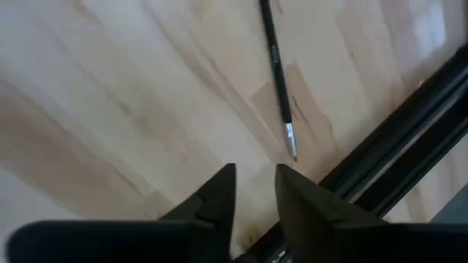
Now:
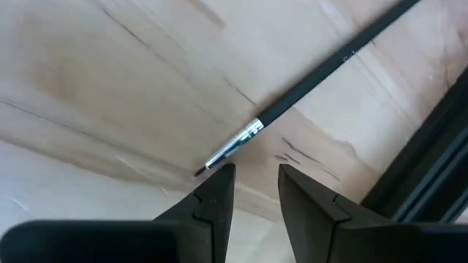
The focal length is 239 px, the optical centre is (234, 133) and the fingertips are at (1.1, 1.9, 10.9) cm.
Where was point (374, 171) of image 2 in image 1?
[339, 152]
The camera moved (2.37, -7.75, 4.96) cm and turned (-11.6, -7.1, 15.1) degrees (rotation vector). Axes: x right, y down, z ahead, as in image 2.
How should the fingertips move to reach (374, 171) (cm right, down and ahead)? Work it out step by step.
Same point in image 1: (339, 152)
Lens distortion: small
Without the rotation = (339, 152) rotated by (11.6, 7.1, -15.1) degrees = (373, 69)
Disparity in y = 69 - 171 = -102 px
Pixels from centre = 69 - 133 = -64 px
Depth = (focal length · move down - pixels from centre · move ahead) / disparity = (239 · (-7.75) - (-64) · 4.96) / (-102) = (-1852.25 - (-317.44)) / (-102) = -1534.81 / (-102) = 15.0 cm
Right of the camera = (x - centre x) · depth / focal length = (374 - 234) · 15.0 / 239 = 8.8 cm
Down from the camera = (y - centre y) · depth / focal length = (171 - 133) · 15.0 / 239 = 2.4 cm
From the fingertips = (right, down, depth) - fingertips = (8.8, 2.4, 15.0) - (1.1, 1.9, 10.9) = (7.7, 0.5, 4.1) cm
Between the fingers? no
